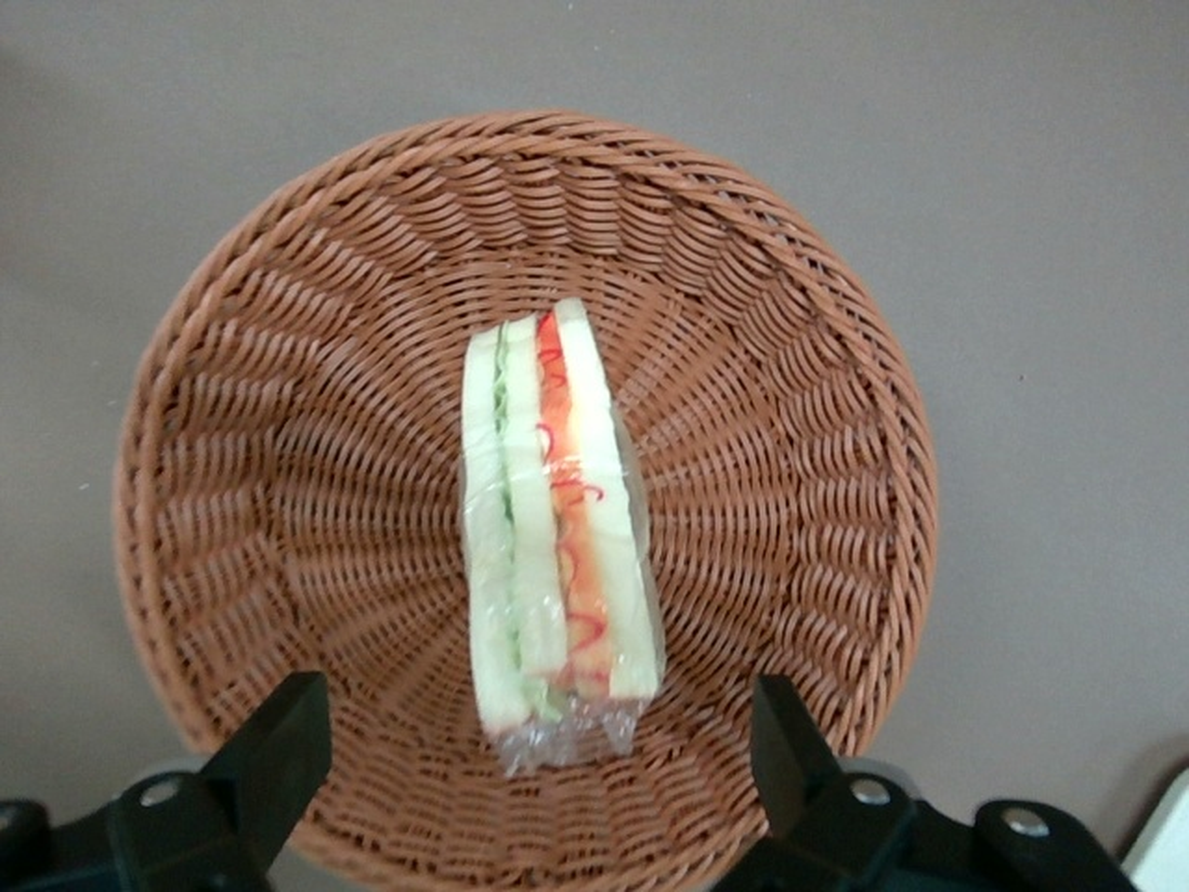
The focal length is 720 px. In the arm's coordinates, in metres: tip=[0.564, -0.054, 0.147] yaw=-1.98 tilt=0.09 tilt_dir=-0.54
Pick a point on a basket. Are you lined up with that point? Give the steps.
Basket: at (287, 474)
Where the gripper would land: (550, 653)
Error right in the image ≈ -0.113 m
Error up in the image ≈ 0.035 m
Image right, in the arm's axes = (cos(yaw), sin(yaw)) = (cos(-1.98), sin(-1.98)) = (-0.398, -0.917)
Image up, in the arm's axes = (-sin(yaw), cos(yaw)) = (0.917, -0.398)
Move = error right × image right + error up × image up = -0.113 × (-0.398, -0.917) + 0.035 × (0.917, -0.398) = (0.077, 0.090) m
New position = tip + move = (0.564, -0.054) + (0.077, 0.090) = (0.641, 0.036) m
Length of the move = √(0.077² + 0.090²) = 0.118 m
Lined up (within 0.02 m)? 0.118 ≥ 0.02, so no
